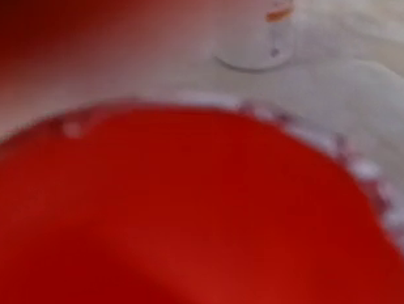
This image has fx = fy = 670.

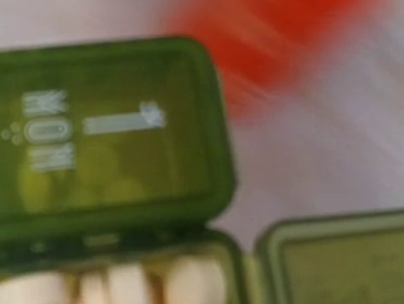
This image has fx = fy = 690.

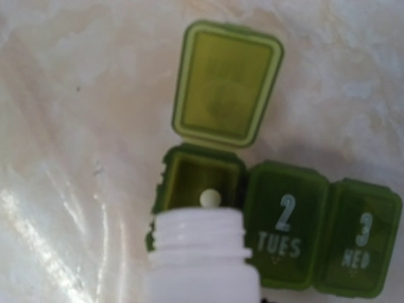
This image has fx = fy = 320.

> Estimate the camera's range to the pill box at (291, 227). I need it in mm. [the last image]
99 mm.
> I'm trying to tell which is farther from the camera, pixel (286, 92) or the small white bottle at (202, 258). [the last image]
Pixel (286, 92).
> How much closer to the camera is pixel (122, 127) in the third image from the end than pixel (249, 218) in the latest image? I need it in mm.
23 mm.
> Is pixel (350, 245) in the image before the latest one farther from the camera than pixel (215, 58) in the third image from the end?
No.
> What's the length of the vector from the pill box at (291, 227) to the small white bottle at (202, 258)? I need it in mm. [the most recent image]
35 mm.
